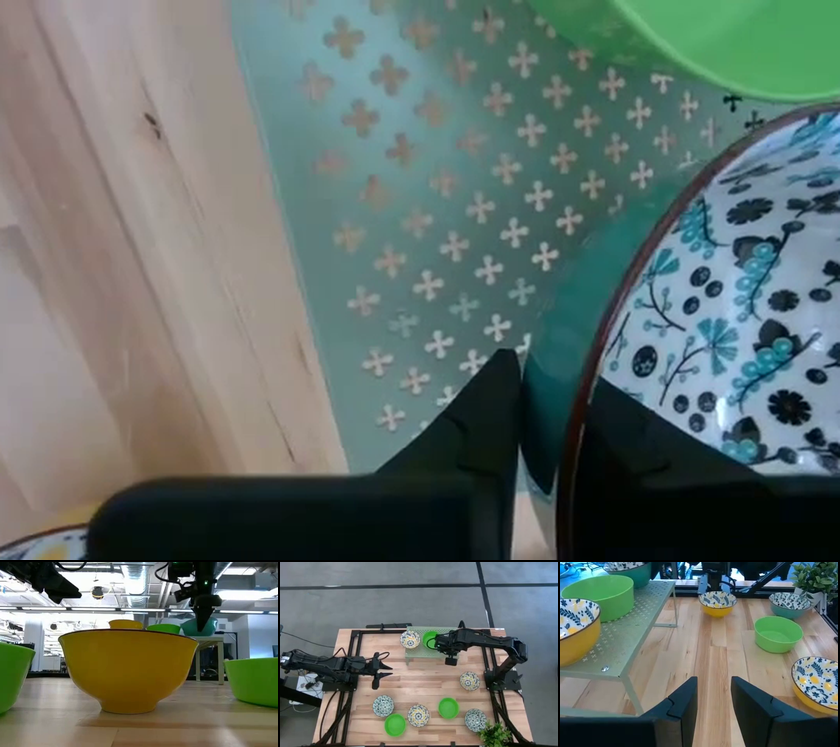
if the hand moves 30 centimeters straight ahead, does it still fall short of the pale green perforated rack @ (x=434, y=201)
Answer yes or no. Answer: no
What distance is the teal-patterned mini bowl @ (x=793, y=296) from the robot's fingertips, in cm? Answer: 9.6 centimeters
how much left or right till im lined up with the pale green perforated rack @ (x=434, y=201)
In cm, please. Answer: left by 3.6 centimeters
